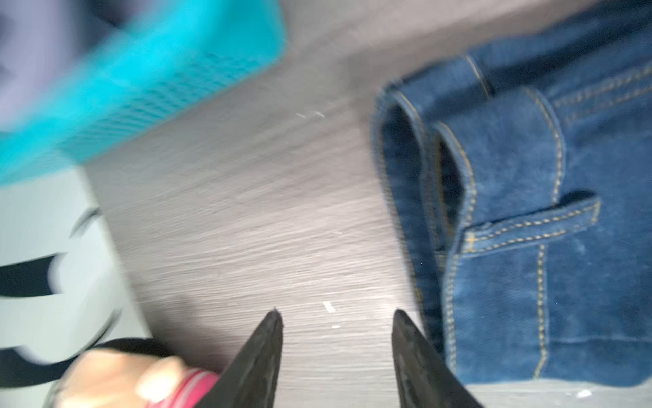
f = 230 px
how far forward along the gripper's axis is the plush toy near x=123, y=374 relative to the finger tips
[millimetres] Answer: Approx. 58 millimetres.
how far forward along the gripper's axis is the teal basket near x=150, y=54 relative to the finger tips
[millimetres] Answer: Approx. 18 millimetres.
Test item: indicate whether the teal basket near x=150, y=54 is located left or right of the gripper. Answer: Left.
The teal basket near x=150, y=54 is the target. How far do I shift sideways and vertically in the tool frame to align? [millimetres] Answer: 54 millimetres left, 92 millimetres up.
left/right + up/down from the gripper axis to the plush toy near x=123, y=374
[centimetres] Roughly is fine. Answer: 19 centimetres left, 14 centimetres down.
